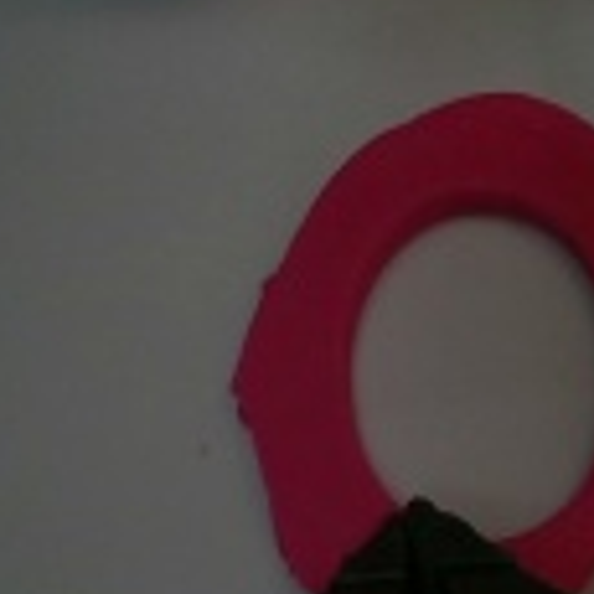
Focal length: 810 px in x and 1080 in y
Is the white cutting board seen at (23,338) less than 8 cm away from where the picture was taken? Reply YES or NO.
Answer:
NO
From the camera's point of view, is the point at (219,591) or the point at (85,338) farther away?
Answer:
the point at (85,338)
Which is at less depth: the point at (369,291) or the point at (100,74)?
Answer:
the point at (369,291)
What's the camera depth reading for the point at (436,209)?
Answer:
16.3 cm
Where along the depth axis is the point at (297,297), counting from the camera?
Answer:
16.1 cm
